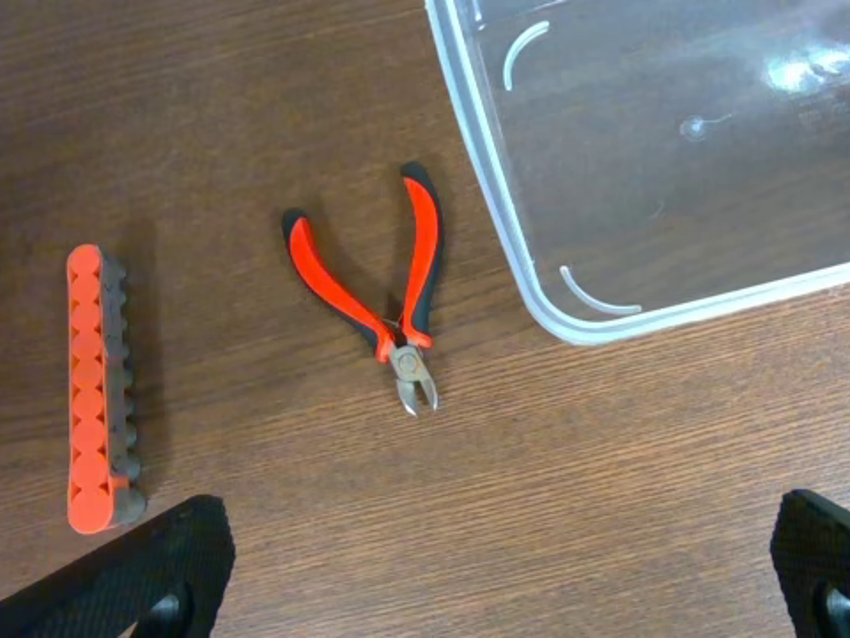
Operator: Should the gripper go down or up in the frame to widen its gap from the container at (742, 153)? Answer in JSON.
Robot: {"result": "down"}
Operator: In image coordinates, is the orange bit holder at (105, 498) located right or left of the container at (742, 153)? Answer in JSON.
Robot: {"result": "left"}
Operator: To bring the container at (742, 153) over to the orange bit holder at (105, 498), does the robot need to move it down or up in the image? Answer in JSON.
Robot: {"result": "down"}
